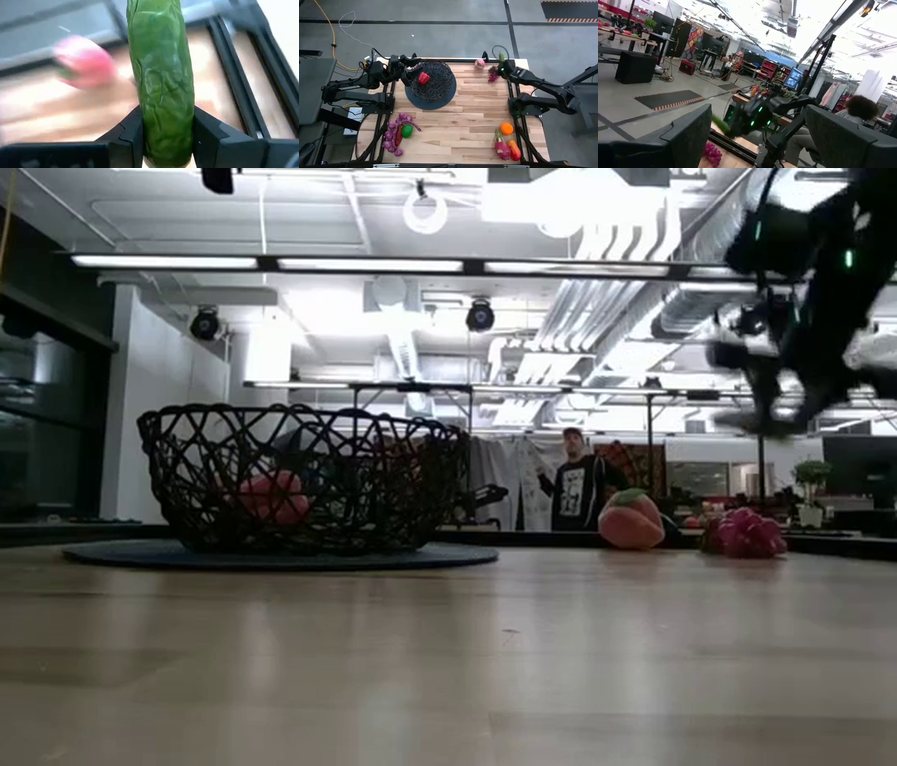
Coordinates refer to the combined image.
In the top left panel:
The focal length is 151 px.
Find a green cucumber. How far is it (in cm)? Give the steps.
Position in the image: (161, 70)
Endpoints: (136, 86), (192, 79)
Size in pixels = sqrt((192 - 136)**2 + (86 - 79)**2) = 56 px
True size ~ 3.1 cm
Distance = focal length * true size / size in pixels = 151 * 3.1 / 56 = 8.4 cm
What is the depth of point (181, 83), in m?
0.08
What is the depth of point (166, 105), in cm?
7.6
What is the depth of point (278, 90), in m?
0.21
